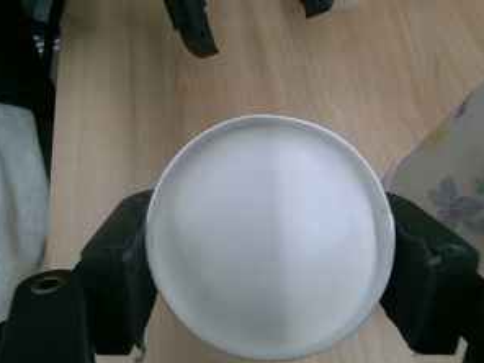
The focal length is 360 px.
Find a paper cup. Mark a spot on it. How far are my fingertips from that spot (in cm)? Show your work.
Where the fingertips would meet: pixel (260, 223), depth ≈ 11.2 cm
Paper cup: pixel (270, 231), depth ≈ 8.3 cm
Ahead = object depth - fingertip depth = 8.3 - 11.2 = -2.9 cm
Right of the fingertips ≈ 0.0 cm
Down from the fingertips ≈ 0.0 cm
Total distance = √(ahead² + right² + down²) = √((-2.9)² + 0.0² + 0.0²) = 2.9 cm
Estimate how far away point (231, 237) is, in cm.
8.3
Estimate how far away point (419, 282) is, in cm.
7.4
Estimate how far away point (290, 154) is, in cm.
8.5
